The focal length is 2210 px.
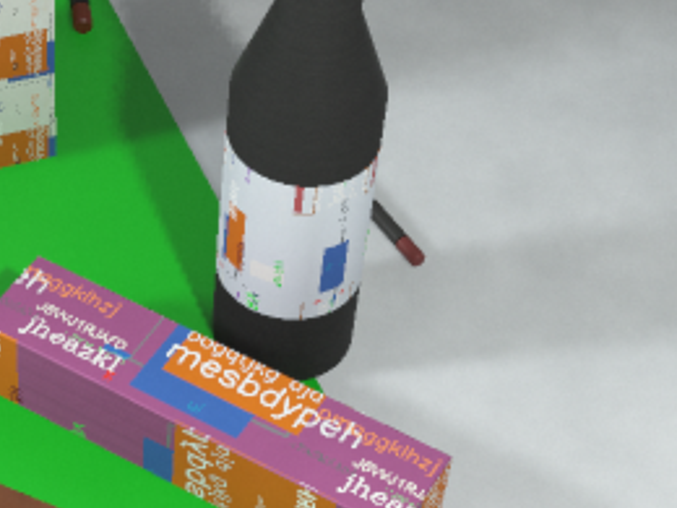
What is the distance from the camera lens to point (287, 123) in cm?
81.5

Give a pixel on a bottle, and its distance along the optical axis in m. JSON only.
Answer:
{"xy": [303, 141], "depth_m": 0.817}

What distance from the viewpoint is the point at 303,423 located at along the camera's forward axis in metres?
0.85

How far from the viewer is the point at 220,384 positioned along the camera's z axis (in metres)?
0.86

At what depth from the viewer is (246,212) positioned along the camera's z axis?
33.65 inches

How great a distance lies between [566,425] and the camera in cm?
91.7

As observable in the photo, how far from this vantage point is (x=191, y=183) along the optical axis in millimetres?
992
